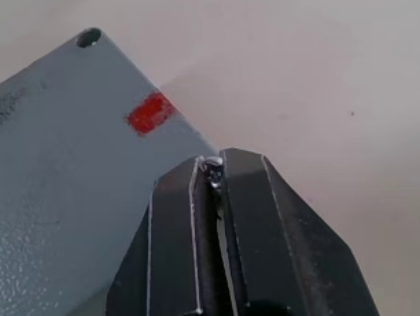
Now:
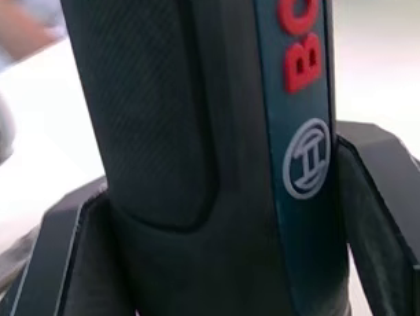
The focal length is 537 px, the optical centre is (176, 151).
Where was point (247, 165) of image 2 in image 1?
moved
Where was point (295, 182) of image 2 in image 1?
moved
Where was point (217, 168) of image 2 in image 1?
moved
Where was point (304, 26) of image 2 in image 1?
moved
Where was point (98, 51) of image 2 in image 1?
moved
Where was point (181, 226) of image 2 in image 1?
moved
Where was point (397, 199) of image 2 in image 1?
on the gripper
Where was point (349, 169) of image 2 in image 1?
on the gripper
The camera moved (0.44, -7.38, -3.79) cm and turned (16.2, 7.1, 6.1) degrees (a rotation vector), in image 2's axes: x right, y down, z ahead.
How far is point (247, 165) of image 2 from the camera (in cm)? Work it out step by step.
Match in image 1: it moved, so can't triangulate
Depth ~ 6.6 cm
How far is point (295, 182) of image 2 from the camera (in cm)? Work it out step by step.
Match in image 1: it moved, so can't triangulate
Depth ~ 7.0 cm
